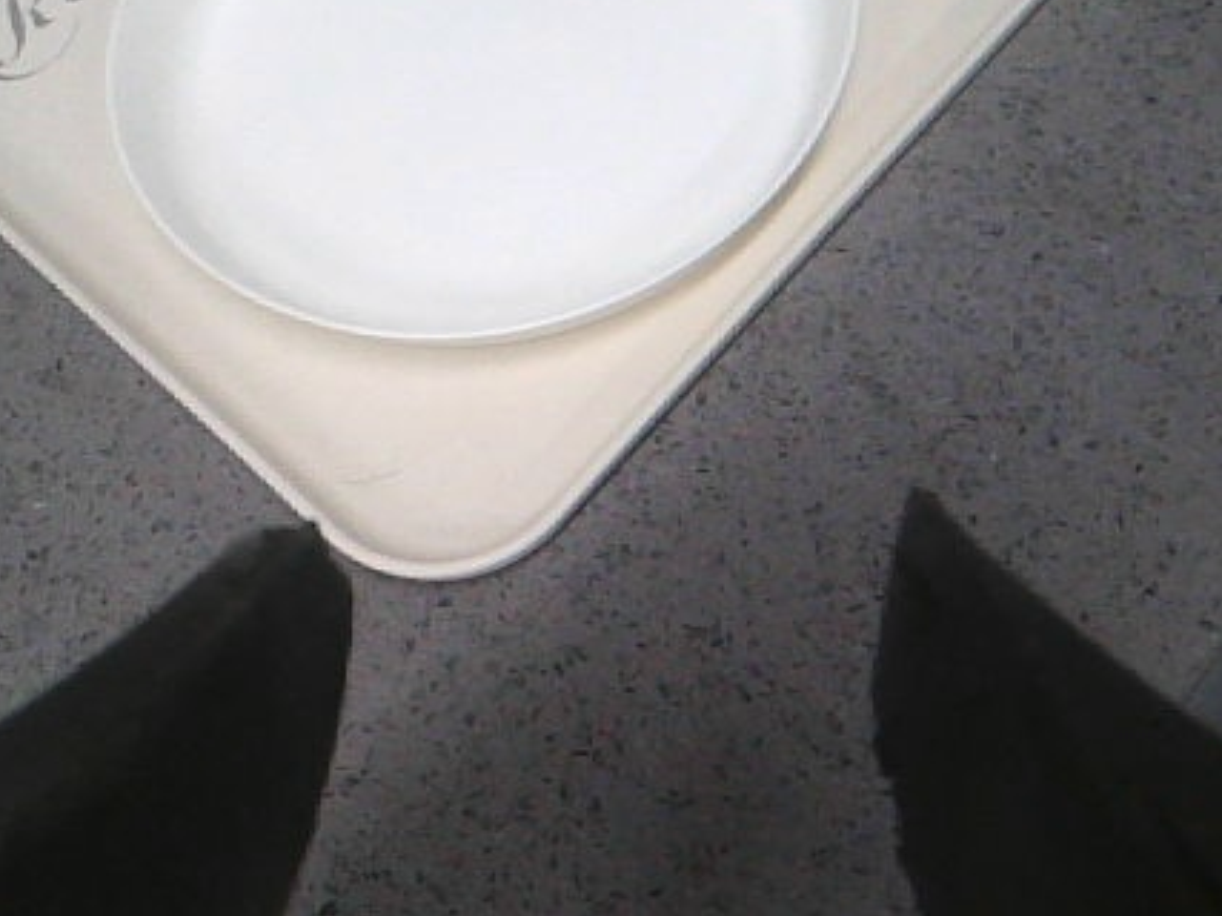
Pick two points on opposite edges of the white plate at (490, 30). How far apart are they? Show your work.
Physical span ≈ 18.4 cm
Opposite edges: (113, 38), (854, 38)
Span in the image = 854 − 113 = 741 px
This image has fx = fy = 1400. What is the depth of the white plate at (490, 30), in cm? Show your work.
Depth = focal length × physical span / span in the image = 1400 × 18.4 / 741 = 34.8 cm
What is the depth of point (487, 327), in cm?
31.8
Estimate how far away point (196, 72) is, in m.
0.362
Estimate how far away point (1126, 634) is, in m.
0.276
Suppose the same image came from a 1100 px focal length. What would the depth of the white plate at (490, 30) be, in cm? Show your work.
Depth = focal length × physical span / span in the image = 1100 × 18.4 / 741 = 27.3 cm
